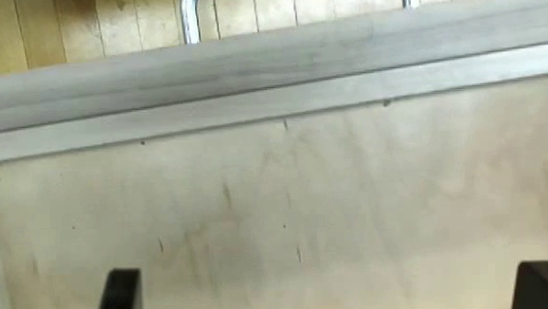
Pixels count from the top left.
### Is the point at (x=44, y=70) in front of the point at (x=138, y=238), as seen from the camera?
yes

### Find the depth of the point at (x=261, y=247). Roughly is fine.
375 mm

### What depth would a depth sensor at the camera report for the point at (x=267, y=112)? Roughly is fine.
267 mm

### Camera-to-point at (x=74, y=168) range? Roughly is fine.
360 mm

